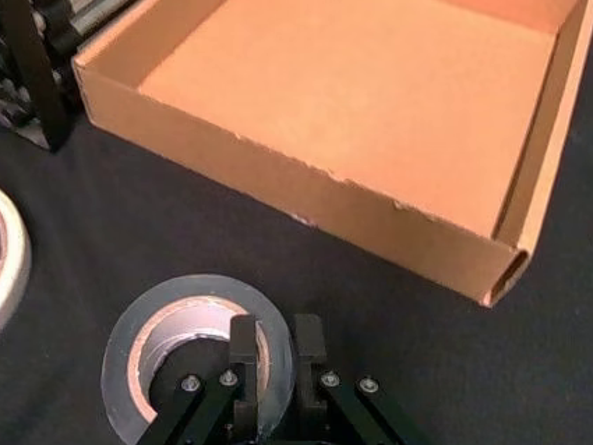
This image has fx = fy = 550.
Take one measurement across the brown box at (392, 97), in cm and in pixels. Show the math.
Real size ≈ 20.1 cm
Edges: (119, 20), (561, 146)
Apparent size = √((561 - 119)² + (146 - 20)²) = 460 px
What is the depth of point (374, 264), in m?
0.224
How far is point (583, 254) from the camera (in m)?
0.229
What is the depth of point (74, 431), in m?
0.181
